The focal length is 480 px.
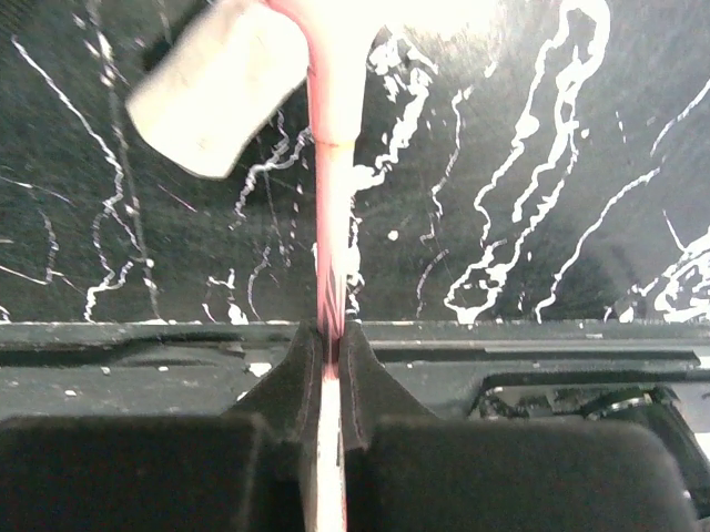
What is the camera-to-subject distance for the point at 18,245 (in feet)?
0.55

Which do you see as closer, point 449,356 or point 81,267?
point 81,267

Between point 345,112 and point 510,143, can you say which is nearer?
point 345,112

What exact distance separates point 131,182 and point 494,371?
209mm

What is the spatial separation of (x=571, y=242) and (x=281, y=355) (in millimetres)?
144

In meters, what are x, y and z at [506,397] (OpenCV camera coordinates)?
(0.089, 0.078, 0.286)

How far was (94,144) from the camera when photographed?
14.3 cm

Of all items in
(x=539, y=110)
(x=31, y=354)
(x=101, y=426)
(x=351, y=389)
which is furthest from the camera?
(x=31, y=354)

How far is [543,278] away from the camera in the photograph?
0.21 m

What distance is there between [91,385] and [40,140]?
0.473 ft

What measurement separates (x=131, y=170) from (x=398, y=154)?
0.284 ft

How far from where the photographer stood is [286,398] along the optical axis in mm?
86

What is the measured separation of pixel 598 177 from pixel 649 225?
1.60 inches

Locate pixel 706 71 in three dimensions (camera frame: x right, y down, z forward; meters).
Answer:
(0.109, -0.061, 0.152)

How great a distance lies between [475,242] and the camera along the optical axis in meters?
0.19

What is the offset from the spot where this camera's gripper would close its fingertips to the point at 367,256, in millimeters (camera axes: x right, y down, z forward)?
(12, -25, 42)

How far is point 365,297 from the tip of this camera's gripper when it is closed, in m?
0.06

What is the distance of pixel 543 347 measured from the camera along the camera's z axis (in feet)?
0.84

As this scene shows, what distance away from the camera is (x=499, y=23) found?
0.439ft

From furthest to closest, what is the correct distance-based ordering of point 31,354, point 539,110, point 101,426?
point 31,354 → point 539,110 → point 101,426

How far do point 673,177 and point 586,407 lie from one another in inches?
6.45

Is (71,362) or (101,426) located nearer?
(101,426)

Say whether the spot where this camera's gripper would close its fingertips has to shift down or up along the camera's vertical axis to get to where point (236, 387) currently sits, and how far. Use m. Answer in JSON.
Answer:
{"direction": "down", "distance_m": 0.043}

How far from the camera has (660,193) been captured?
0.19m

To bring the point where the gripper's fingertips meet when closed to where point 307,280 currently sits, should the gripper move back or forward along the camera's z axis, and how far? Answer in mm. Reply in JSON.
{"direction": "forward", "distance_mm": 48}

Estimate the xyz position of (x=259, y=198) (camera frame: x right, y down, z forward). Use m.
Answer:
(-0.033, -0.023, 0.165)

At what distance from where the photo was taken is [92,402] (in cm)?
24.9
